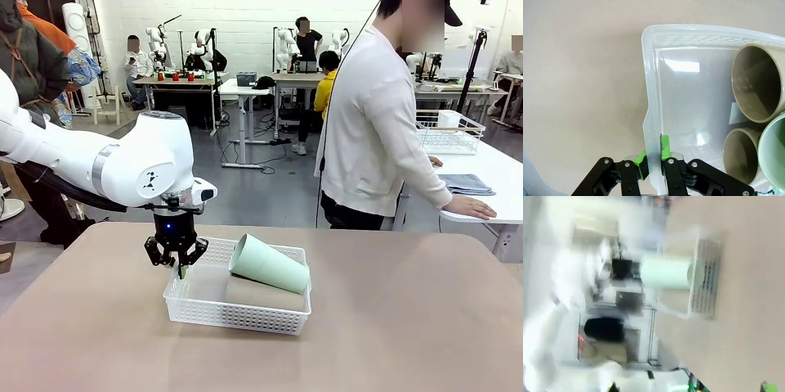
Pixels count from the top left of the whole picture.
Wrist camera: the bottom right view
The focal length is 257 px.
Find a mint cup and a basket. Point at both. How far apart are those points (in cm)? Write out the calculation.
Mint cup: pixel (665, 271), depth ≈ 61.4 cm
Basket: pixel (701, 279), depth ≈ 59.0 cm
Offset across the image ≈ 8.8 cm
Depth offset = 61.4 − 59.0 = 2.4 cm
Distance = √(offset across the image² + depth offset²) = √(8.8² + 2.4²) = 9.1 cm
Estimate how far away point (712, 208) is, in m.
0.67
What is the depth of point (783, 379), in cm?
37.1
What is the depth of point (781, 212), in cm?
40.0
